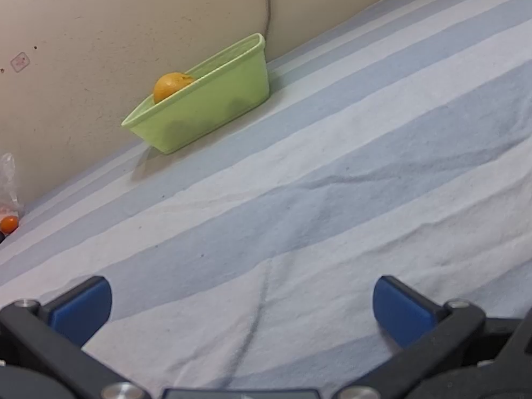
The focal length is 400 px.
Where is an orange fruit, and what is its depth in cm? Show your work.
Pixel: (164, 83)
Edges: (153, 93), (185, 74)
Size in pixels = √((185 − 153)² + (93 − 74)²) = 37 px
Actual size ≈ 4.8 cm
Depth = focal length × actual size ÷ size in pixels = 400 × 4.8 ÷ 37 = 51.9 cm
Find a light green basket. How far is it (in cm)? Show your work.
Pixel: (232, 83)
Edges: (139, 135), (266, 63)
Size in pixels = √((266 − 139)² + (135 − 63)²) = 146 px
Actual size ≈ 15.0 cm
Depth = focal length × actual size ÷ size in pixels = 400 × 15.0 ÷ 146 = 41.1 cm
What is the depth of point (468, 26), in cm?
28.8
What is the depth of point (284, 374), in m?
0.144
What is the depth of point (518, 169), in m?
0.152
